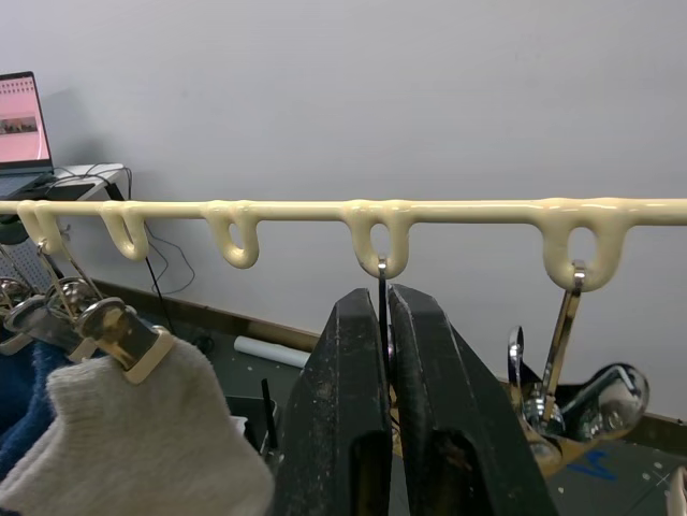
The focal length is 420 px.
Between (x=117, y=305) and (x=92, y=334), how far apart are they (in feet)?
0.038

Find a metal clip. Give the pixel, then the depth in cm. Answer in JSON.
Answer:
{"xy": [380, 268], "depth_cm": 10.9}

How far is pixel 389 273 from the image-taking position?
4.24 inches

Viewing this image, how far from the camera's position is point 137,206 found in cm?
13.0

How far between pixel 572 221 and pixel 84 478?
17.1 cm

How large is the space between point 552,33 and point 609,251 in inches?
26.65

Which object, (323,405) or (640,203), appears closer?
(323,405)

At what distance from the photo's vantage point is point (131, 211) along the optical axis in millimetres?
129

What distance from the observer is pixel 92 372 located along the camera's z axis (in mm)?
134

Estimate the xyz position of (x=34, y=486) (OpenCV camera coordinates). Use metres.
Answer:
(-0.101, 0.076, 0.137)

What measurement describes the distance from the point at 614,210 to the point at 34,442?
0.195 meters

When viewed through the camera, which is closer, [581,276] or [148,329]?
[581,276]

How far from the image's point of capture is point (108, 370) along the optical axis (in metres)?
0.138

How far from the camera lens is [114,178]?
954mm

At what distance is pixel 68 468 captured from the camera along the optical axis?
0.139 m

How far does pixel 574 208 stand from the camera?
0.290 feet

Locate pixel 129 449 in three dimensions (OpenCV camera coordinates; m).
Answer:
(-0.077, 0.070, 0.150)

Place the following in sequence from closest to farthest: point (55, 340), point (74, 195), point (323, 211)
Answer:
point (323, 211) < point (55, 340) < point (74, 195)
